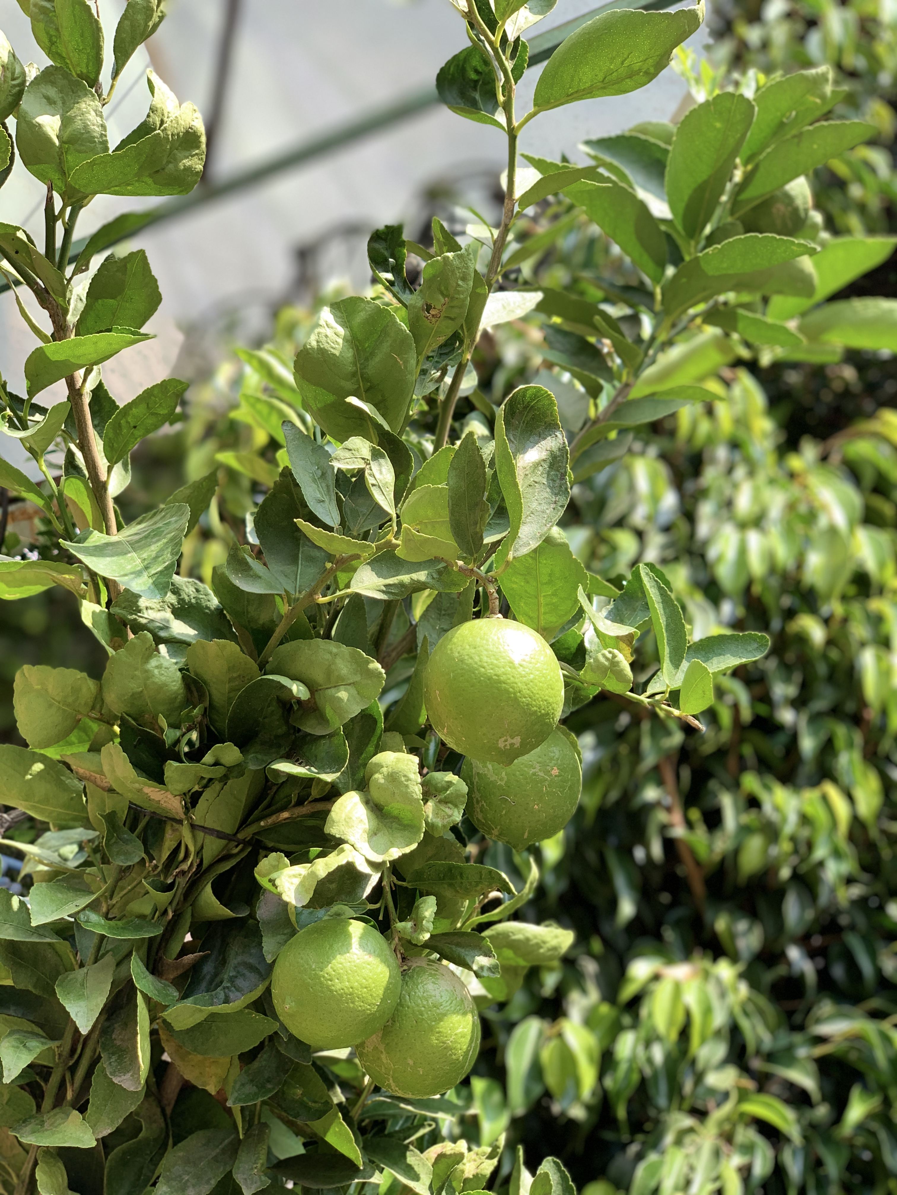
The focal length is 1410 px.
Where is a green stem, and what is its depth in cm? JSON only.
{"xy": [498, 241], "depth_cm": 69.7}
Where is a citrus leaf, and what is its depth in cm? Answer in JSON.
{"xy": [531, 467], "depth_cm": 61.6}
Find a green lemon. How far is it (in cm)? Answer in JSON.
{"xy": [493, 690], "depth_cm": 56.6}
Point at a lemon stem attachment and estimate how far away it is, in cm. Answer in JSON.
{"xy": [391, 910], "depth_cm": 61.9}
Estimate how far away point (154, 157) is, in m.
0.623
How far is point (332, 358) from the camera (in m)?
0.625
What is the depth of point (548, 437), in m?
0.622
